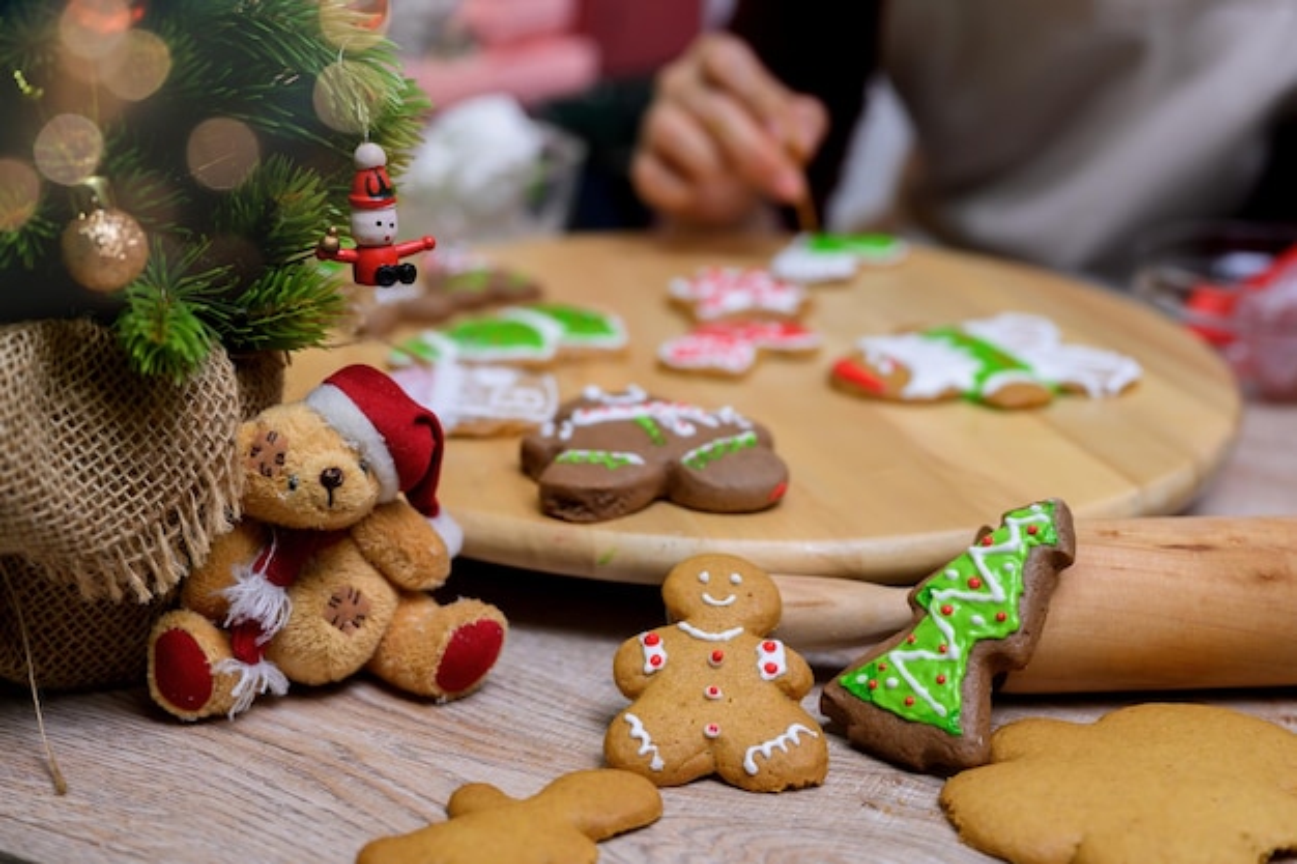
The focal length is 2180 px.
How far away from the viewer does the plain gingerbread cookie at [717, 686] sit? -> About 700 mm.
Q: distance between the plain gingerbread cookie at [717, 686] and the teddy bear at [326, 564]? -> approx 136 mm
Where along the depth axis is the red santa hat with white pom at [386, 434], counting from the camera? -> Looks like 696 mm.
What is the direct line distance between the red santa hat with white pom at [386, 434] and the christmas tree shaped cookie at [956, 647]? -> Approximately 196 mm.
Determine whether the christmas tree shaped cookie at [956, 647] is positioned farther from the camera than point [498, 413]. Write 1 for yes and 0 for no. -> 0
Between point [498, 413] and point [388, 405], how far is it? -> 211 mm
